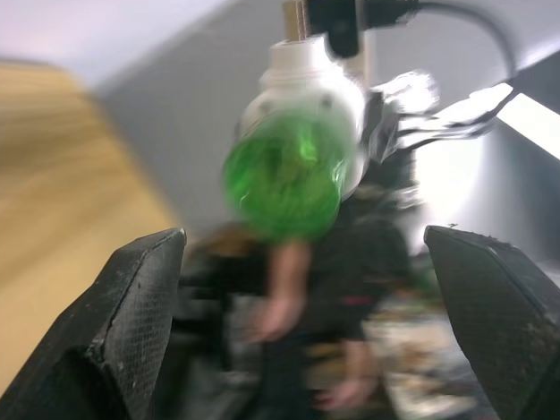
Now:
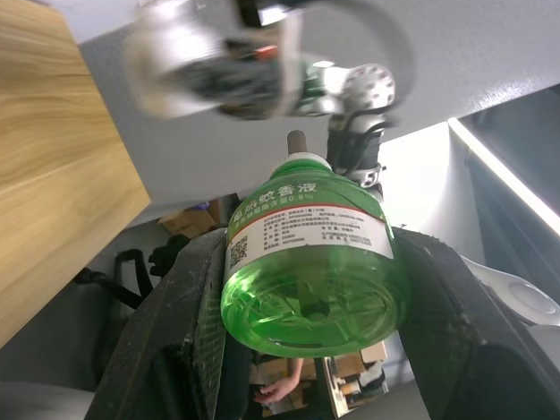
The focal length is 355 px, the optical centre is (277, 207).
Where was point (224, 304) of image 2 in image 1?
on the gripper
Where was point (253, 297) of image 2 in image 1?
moved
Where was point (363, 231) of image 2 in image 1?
moved
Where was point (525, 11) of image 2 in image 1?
out of view
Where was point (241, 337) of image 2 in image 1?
on the gripper
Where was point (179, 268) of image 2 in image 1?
on the gripper
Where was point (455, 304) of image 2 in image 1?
on the gripper
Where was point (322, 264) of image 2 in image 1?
moved
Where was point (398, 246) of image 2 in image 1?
on the gripper
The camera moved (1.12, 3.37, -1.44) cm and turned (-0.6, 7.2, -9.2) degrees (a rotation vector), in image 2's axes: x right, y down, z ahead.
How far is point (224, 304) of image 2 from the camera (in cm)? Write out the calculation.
Same point in image 1: it moves with the camera, so can't triangulate
Depth ~ 7.5 cm
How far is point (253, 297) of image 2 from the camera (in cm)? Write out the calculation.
Same point in image 1: it moved, so can't triangulate
Depth ~ 7.4 cm
